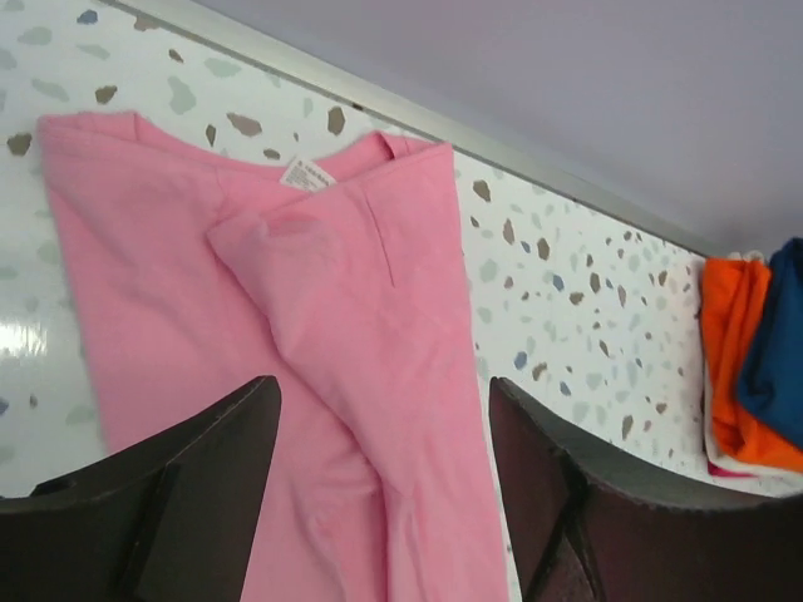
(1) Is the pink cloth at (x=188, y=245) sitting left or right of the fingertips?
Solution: left
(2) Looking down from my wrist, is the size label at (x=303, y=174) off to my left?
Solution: Yes
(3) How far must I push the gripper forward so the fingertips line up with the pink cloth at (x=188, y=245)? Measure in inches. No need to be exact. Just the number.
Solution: 5
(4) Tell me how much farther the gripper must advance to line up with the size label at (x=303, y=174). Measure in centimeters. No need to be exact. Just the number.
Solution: 19
